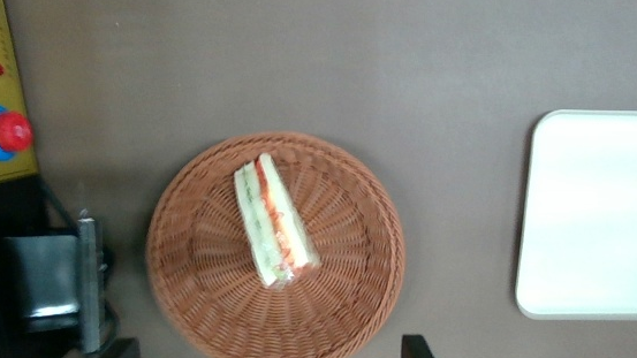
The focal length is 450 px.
**For alignment with the red button, is a rightward move of the end effector required? Yes or no?**
no

**What lateral offset do the fingertips have to make up to be aligned with the sandwich in m? Leave out the unit. Count right as positive.**
-0.047

**Lateral shift needed to align the end effector with the round reddish-brown wicker basket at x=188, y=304 in m? Leave out the unit. Use signs: + is right.**
-0.157

**you need to point at the red button - up or down in your camera picture?**
up

**How far in the gripper's pointing direction does the sandwich lie beyond the fingertips in m? Leave out the unit.**
0.291

